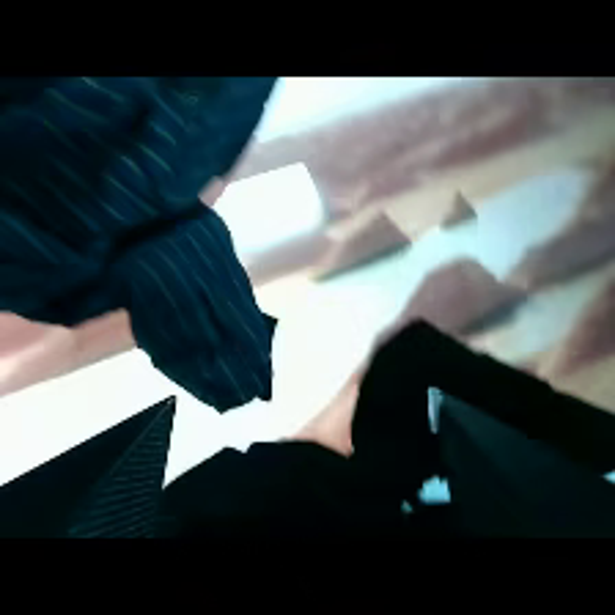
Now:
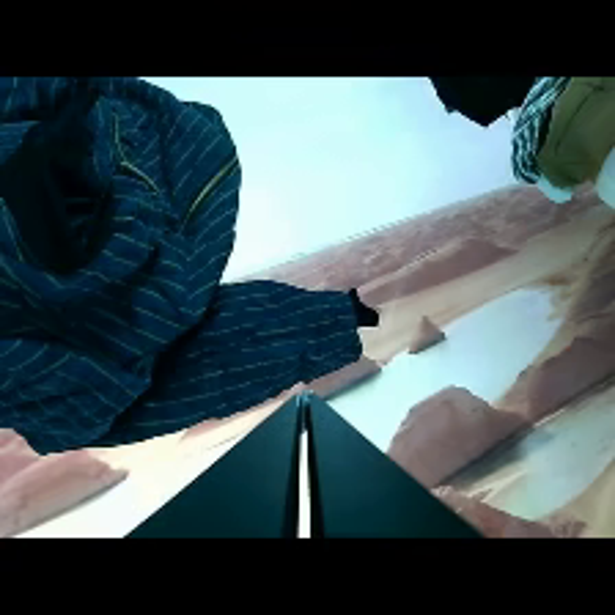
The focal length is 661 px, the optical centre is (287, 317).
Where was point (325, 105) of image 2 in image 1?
out of view
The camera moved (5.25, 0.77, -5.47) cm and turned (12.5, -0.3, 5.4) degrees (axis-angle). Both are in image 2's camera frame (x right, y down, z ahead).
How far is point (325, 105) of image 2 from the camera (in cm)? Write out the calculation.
Same point in image 1: out of view, so can't triangulate
Depth ~ 88.0 cm
